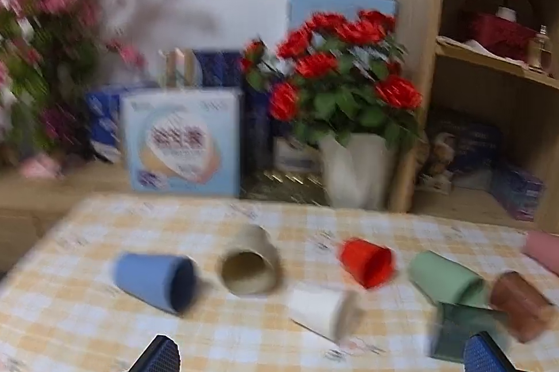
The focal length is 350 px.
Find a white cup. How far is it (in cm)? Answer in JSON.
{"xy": [325, 312], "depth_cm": 38.4}
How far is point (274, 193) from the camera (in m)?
0.83
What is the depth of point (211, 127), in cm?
71.9
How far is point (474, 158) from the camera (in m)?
0.95
